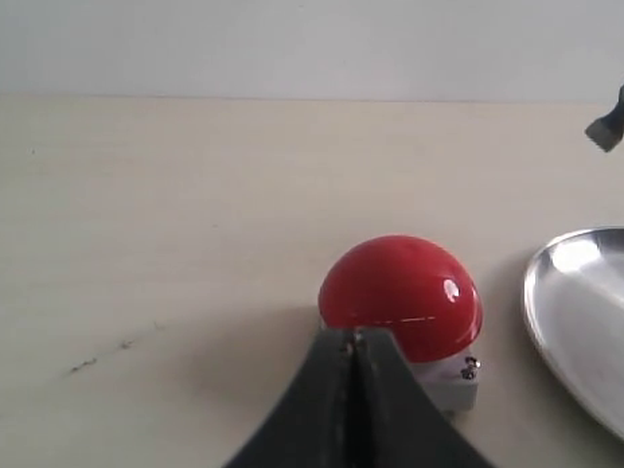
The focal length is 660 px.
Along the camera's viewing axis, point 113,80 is 66 cm out.
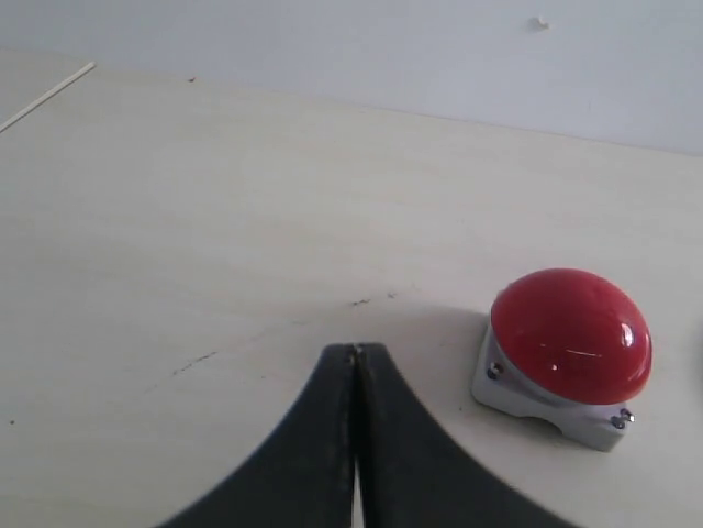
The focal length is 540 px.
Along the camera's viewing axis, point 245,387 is 31 cm out.
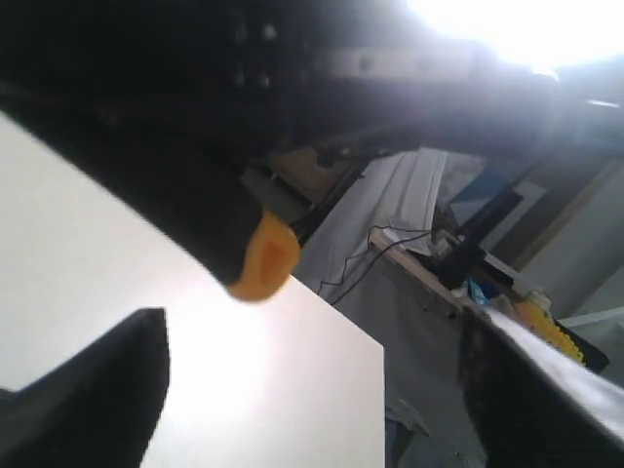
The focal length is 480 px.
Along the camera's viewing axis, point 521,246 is 322 cm out.
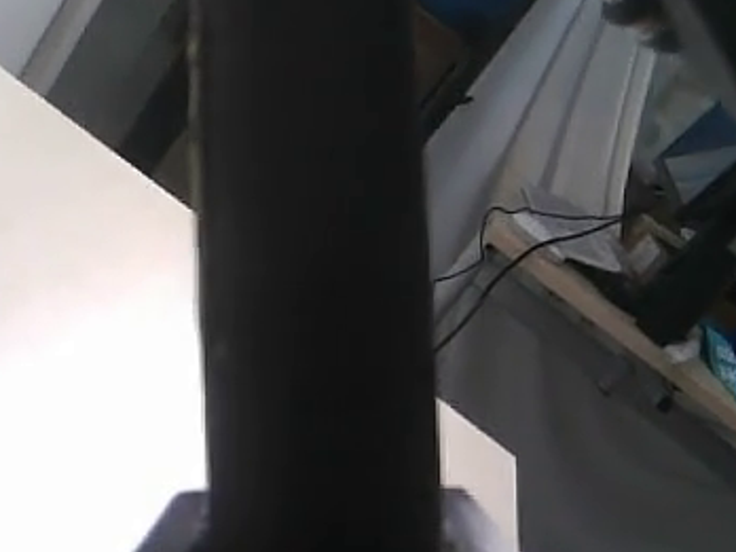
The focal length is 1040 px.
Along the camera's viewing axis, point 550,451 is 181 cm out.
